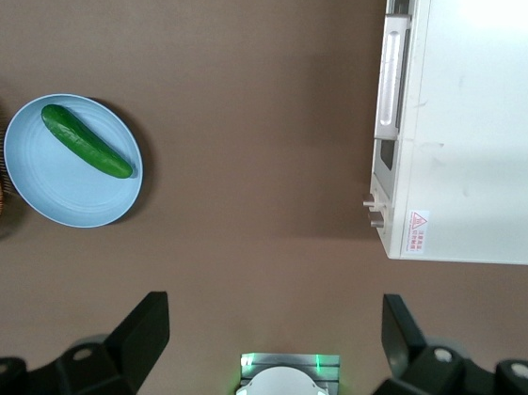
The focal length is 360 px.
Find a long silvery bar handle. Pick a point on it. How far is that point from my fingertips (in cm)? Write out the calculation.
Where the fingertips would meet: pixel (282, 294), depth ~ 15.5 cm
Long silvery bar handle: pixel (396, 33), depth ~ 38.2 cm
Ahead = object depth - fingertip depth = 38.2 - 15.5 = 22.7 cm
Right of the fingertips ~ 10.6 cm
Down from the fingertips ~ -19.8 cm
Distance = sqrt(ahead**2 + right**2 + down**2) = sqrt(22.7**2 + 10.6**2 + (-19.8)**2) = 31.9 cm
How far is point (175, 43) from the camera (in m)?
0.563
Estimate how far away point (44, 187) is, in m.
0.616
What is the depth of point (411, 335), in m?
0.107
